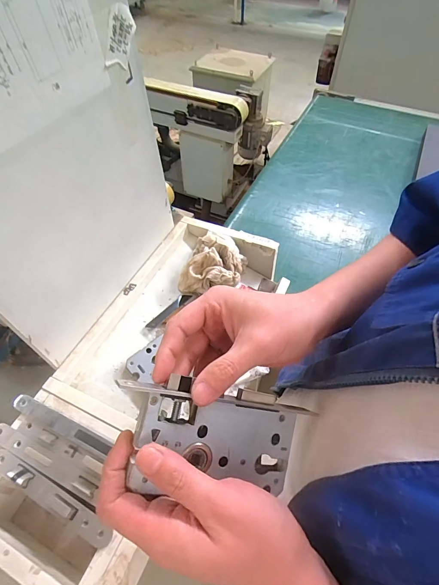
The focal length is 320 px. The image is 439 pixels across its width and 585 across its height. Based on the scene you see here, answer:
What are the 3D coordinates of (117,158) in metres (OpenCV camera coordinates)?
(-0.135, -0.178, 0.428)

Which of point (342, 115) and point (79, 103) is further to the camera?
point (342, 115)

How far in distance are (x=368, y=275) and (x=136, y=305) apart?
384mm

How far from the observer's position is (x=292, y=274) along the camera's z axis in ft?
2.965

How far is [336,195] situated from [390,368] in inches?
41.11

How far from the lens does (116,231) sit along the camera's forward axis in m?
0.487

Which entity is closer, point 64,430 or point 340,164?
point 64,430

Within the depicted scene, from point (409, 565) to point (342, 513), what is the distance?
49 mm

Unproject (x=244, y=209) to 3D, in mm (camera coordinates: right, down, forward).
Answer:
(83, -273, 1067)

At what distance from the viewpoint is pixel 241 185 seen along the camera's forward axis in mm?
2192

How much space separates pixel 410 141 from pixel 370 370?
147.4 centimetres

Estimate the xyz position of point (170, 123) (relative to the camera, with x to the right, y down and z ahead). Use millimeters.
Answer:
(-254, -882, 1687)

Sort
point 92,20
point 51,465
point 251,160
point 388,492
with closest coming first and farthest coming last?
point 388,492
point 92,20
point 51,465
point 251,160

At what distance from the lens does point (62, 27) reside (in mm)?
311

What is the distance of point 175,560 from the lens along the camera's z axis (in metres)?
0.183

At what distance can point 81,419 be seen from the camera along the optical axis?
416 mm

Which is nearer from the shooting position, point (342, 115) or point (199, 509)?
point (199, 509)

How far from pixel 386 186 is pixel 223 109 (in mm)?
845

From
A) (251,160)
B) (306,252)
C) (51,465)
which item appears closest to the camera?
(51,465)

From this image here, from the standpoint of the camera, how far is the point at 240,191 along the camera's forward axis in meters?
2.229

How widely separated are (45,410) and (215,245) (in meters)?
0.355

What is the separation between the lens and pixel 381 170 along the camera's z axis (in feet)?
3.956

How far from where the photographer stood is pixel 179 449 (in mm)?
229
